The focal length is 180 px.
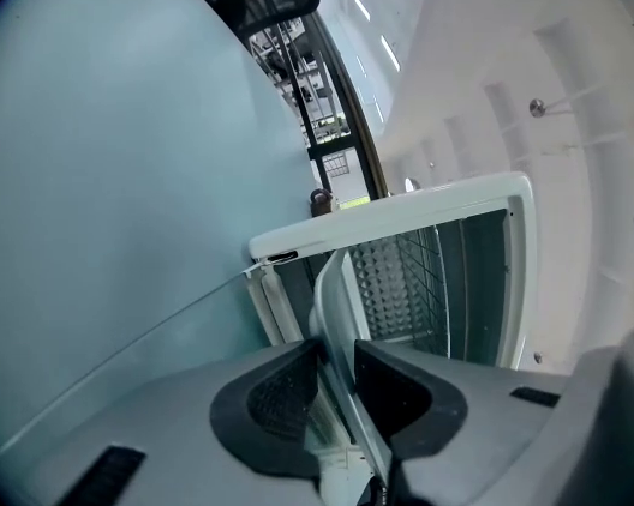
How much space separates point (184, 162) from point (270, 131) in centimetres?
25.8

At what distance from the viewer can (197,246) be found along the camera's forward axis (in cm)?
13.1

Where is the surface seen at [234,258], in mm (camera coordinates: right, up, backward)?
(-79, -5, -170)

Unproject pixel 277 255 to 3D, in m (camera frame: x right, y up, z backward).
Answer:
(-0.034, -0.003, -0.157)

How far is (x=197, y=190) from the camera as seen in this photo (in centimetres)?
14.0

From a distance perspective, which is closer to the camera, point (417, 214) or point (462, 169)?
point (417, 214)

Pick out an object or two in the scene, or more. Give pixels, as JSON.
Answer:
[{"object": "wire rack", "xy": [416, 275]}]

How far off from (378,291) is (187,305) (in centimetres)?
37.1

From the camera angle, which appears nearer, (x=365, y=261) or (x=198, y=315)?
(x=198, y=315)

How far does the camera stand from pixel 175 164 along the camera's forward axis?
119 mm

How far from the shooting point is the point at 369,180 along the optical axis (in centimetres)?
68.7

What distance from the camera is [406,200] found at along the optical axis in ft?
0.395

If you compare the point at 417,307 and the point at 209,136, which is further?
the point at 417,307

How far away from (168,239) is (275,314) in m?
0.105

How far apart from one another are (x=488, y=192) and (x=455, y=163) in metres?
4.593

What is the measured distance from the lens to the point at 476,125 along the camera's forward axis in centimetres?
217.9

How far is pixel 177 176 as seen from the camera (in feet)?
0.394

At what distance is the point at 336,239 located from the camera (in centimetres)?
14.1
